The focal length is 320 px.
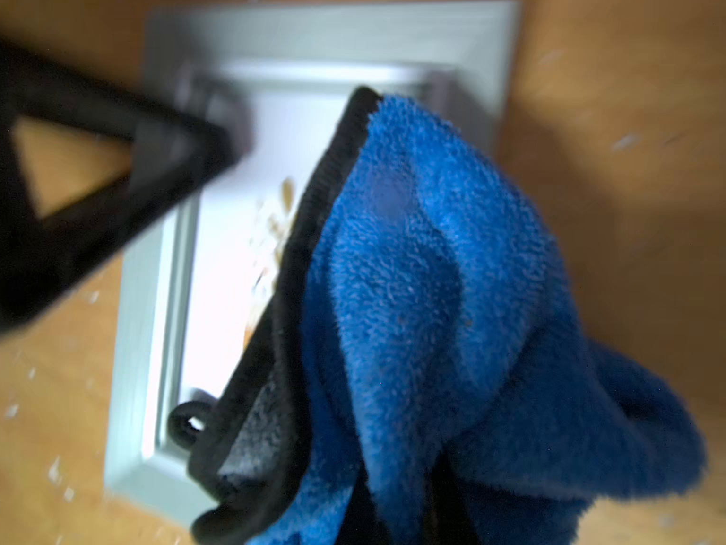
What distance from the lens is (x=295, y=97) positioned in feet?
0.419

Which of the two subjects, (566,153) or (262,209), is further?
(262,209)

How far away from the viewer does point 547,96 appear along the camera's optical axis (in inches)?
3.97

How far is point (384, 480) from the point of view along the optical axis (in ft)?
0.219

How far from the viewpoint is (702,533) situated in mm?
90

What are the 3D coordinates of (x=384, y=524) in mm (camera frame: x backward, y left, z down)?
(-64, -5, 47)

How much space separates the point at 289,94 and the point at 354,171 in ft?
0.207

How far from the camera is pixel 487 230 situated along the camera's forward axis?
77 millimetres

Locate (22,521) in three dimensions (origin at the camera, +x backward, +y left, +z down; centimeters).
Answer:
(-20.7, 20.4, 13.9)

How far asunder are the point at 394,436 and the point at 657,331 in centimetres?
8.9

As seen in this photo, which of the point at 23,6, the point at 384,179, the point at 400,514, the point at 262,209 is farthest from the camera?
the point at 23,6

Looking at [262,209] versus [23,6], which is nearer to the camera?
[262,209]

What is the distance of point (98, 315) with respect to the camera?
17.6cm

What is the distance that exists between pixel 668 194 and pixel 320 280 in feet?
0.354

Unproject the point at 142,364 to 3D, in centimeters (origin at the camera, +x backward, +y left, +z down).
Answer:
(-16.0, 10.5, 4.1)

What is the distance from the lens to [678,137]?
0.294 feet

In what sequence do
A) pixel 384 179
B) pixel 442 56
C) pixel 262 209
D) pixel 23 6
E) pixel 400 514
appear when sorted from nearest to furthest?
1. pixel 400 514
2. pixel 384 179
3. pixel 442 56
4. pixel 262 209
5. pixel 23 6

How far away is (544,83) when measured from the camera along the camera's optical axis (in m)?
0.101

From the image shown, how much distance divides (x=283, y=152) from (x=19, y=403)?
0.220 metres

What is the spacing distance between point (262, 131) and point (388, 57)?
2.23 inches

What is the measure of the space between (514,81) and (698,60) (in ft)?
0.169

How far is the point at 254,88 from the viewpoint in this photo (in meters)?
0.134

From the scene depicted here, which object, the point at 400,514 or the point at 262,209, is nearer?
the point at 400,514
